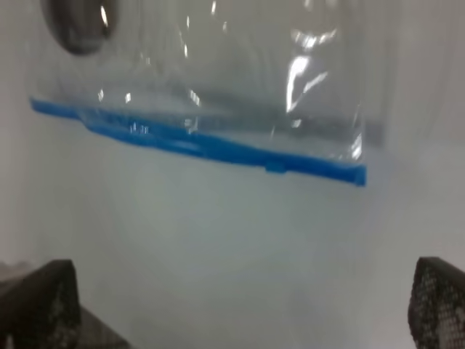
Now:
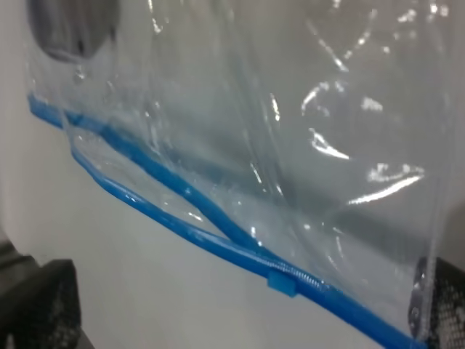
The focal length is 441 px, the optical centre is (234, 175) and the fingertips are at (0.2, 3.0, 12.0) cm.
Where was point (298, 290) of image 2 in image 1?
[287, 167]
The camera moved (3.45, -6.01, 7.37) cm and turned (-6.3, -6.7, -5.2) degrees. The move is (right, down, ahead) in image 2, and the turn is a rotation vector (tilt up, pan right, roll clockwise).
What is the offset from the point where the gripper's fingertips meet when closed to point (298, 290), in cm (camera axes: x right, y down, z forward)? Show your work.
Same point in image 1: (287, 167)
Lens distortion: small
Without the rotation = (287, 167) rotated by (6.3, 6.7, 5.2) degrees = (344, 125)
Disparity in y = 125 − 290 = -165 px
Pixels from centre = 125 − 175 = -50 px
Depth = (focal length × move down − pixels from centre × move ahead) ÷ disparity = (441 × (-6.01) − (-50) × 7.37) ÷ (-165) = (-2650.41 − (-368.5)) ÷ (-165) = -2281.91 ÷ (-165) = 13.8 cm
Right of the camera = (x − centre x) × depth ÷ focal length = (298 − 234) × 13.8 ÷ 441 = 2.0 cm
Down from the camera = (y − centre y) × depth ÷ focal length = (290 − 175) × 13.8 ÷ 441 = 3.6 cm
Offset = (right, down, depth) − fingertips = (2.0, 3.6, 13.8) − (0.2, 3.0, 12.0) = (1.8, 0.6, 1.8) cm
Between the fingers? maybe
